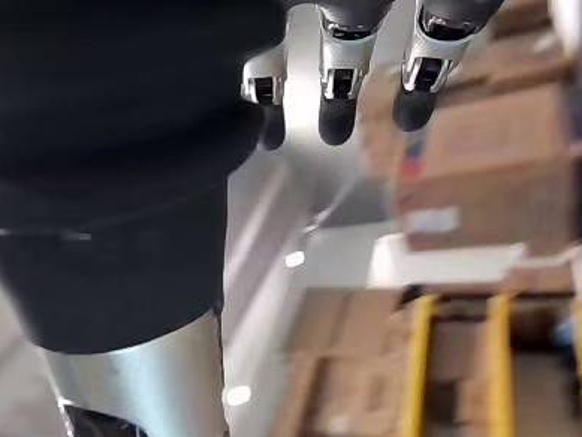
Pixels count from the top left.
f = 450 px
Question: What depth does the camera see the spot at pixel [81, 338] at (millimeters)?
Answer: 66mm.

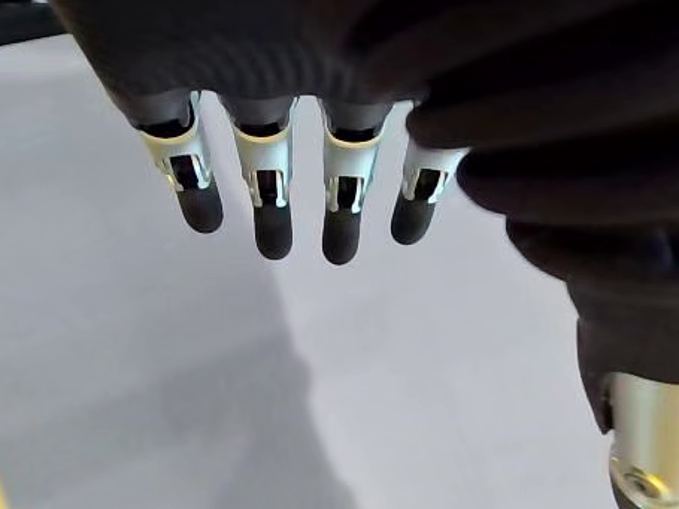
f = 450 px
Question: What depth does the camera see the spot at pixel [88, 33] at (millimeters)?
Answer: 63mm.

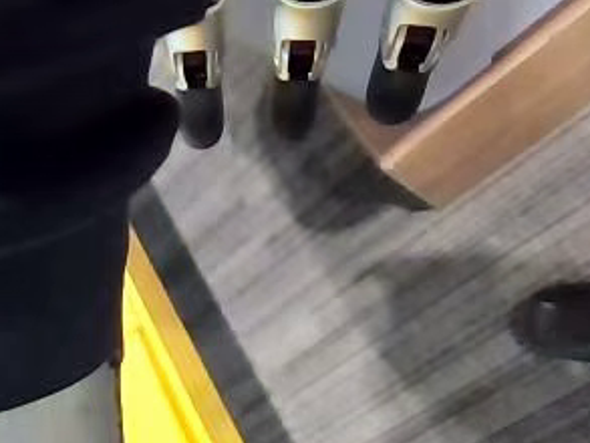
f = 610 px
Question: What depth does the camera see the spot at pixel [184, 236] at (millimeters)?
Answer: 750mm.

